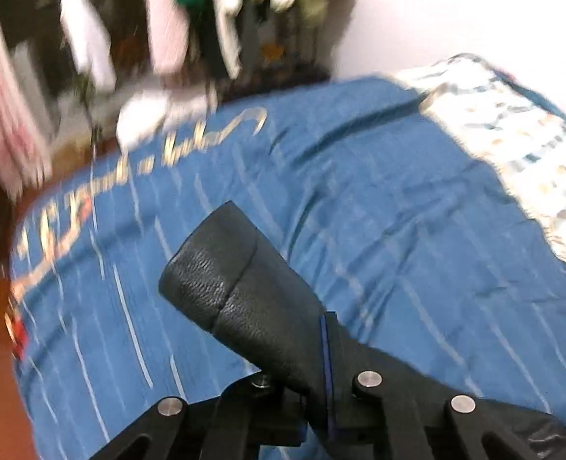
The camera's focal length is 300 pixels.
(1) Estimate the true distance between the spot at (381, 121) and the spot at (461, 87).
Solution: Close to 33.2 cm.
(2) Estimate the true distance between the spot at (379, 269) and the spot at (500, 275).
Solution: Close to 15.9 cm.
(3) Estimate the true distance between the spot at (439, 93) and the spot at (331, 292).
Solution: Close to 55.2 cm.
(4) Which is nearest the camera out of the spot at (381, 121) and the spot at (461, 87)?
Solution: Looks like the spot at (381, 121).
